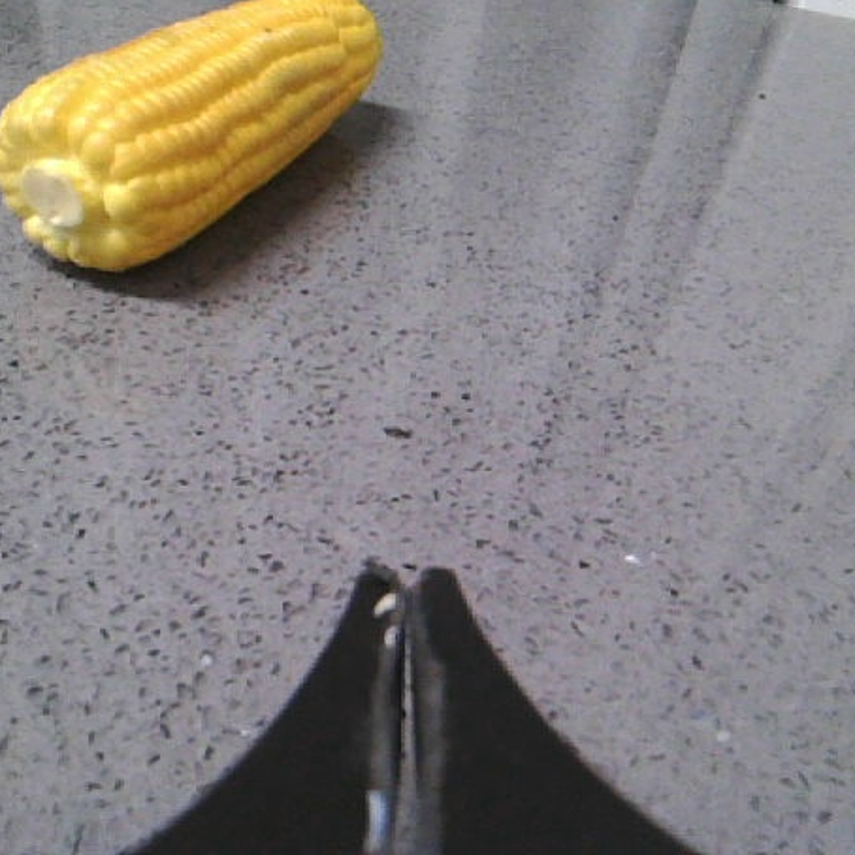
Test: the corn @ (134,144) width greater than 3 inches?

No.

